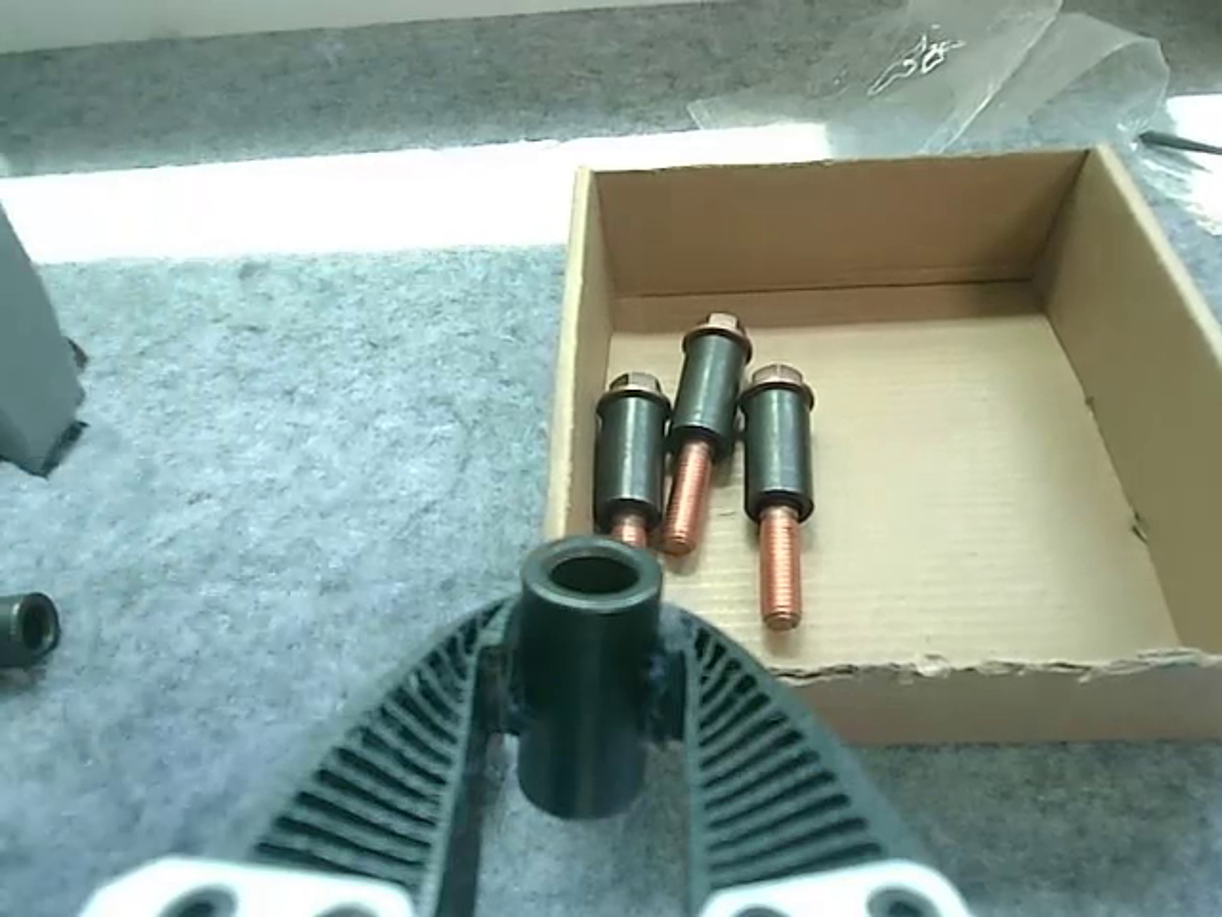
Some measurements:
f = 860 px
Please, the length of the black sleeve (centimetres)? Leave out the unit. 3.8
Tell me if the black sleeve is wider than 4 cm. (Y/N) N
